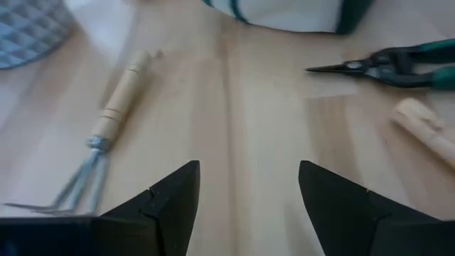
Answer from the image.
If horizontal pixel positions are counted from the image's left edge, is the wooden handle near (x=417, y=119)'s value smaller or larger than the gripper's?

larger

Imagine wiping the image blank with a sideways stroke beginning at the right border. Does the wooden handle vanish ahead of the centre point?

yes

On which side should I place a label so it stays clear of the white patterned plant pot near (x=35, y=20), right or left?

right

